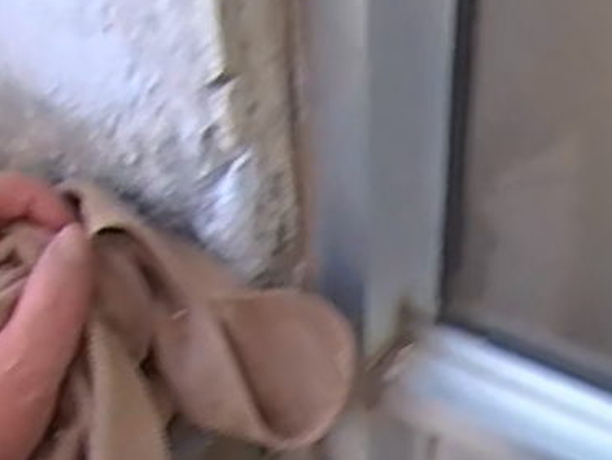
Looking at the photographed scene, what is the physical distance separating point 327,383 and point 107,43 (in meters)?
0.144

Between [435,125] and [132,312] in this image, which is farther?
[132,312]

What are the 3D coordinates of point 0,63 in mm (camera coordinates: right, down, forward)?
(-113, -62, 392)

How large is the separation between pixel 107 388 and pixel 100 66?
0.380ft

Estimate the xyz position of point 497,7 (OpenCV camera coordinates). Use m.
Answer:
(0.131, -0.151, 0.712)

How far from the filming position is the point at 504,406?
0.402m

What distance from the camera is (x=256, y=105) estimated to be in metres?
0.346

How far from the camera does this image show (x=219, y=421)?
1.298 ft

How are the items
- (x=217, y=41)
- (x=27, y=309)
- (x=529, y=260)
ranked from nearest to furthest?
(x=217, y=41), (x=27, y=309), (x=529, y=260)

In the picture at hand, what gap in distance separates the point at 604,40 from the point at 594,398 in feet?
1.338

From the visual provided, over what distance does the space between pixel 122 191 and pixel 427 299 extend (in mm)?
125

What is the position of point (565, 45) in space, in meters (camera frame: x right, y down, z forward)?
(0.181, -0.129, 0.729)

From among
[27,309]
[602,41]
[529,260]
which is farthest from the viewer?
[529,260]

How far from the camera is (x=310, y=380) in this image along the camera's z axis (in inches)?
15.05

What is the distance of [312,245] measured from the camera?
39.6 cm

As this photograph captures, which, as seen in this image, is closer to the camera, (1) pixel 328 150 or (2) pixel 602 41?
(1) pixel 328 150

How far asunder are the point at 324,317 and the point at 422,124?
0.261ft

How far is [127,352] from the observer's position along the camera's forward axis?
0.387m

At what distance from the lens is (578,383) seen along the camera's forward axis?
1.274ft

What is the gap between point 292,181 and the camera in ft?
1.244

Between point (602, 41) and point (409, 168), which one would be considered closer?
point (409, 168)

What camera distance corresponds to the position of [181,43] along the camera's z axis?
330mm
